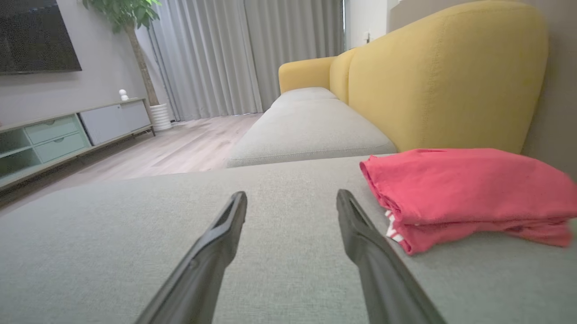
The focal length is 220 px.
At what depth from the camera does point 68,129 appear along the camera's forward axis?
6.033 ft

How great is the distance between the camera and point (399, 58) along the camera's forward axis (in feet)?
2.209

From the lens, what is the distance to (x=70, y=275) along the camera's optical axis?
0.250 meters

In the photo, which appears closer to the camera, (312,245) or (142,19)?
(312,245)

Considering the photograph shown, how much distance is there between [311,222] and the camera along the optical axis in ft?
0.924

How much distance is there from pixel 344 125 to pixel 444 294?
2.253 feet

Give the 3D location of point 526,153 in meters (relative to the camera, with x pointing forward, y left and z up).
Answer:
(0.575, -0.648, 0.071)

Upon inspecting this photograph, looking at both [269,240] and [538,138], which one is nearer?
[269,240]

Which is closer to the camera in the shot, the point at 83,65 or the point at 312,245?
the point at 312,245

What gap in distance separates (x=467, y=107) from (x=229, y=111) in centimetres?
370.1

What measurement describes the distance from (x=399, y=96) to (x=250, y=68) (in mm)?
3284

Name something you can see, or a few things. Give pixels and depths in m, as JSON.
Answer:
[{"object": "potted plant", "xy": [131, 27], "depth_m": 2.760}, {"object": "low cabinet", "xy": [67, 130], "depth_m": 1.832}]

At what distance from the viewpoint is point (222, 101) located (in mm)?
3735

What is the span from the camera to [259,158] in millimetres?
684

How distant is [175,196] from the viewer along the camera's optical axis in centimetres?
38.3

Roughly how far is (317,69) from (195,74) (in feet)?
6.938

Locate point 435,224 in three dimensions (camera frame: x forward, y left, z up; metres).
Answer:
(0.225, -0.151, -0.046)

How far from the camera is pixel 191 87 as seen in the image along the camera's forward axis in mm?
3675
